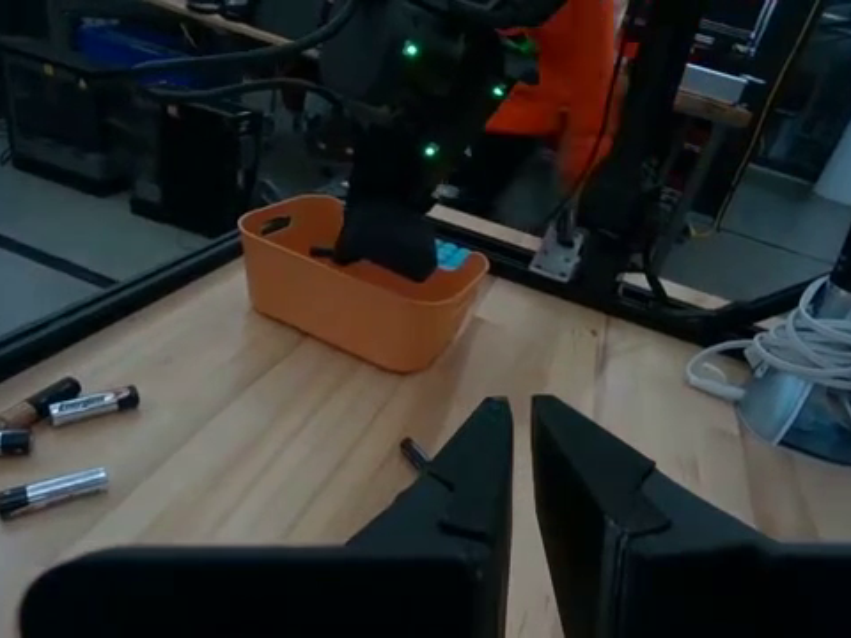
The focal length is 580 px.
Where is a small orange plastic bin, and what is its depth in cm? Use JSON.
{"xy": [389, 318], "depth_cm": 45.0}
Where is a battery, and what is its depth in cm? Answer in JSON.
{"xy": [25, 498], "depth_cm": 29.8}
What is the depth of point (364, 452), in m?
0.400
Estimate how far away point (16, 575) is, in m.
0.275
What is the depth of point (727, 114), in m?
2.224
